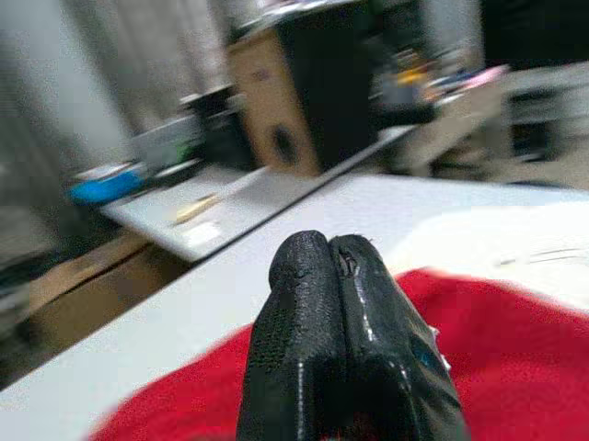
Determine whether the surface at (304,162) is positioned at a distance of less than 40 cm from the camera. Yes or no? no
